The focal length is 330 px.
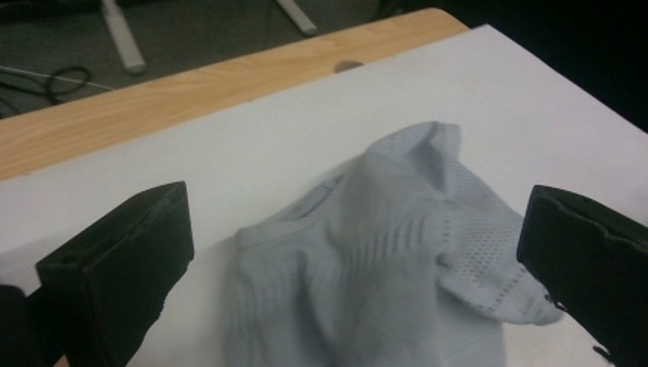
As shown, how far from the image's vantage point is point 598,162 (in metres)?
0.363

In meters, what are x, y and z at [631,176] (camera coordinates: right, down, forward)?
(0.334, -0.008, 0.358)

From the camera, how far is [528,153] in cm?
35.8

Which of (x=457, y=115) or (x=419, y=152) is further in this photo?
(x=457, y=115)

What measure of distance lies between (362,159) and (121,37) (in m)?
1.417

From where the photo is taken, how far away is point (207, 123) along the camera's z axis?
1.058 ft

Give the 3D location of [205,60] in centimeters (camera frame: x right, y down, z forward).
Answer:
(-46.9, -49.1, 130.9)

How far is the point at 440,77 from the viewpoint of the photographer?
1.363 ft

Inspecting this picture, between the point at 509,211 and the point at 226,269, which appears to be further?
the point at 226,269

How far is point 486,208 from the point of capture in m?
0.206

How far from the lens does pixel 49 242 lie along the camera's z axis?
0.239 meters

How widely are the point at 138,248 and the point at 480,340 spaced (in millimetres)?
214

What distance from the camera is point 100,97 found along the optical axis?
13.75 inches

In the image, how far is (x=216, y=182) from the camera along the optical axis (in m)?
0.286

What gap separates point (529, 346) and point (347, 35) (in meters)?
0.421

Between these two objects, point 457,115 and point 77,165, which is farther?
point 457,115

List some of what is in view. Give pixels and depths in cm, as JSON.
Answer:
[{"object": "cloth", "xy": [382, 260], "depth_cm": 17.5}]

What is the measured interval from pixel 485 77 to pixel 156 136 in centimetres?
39.5
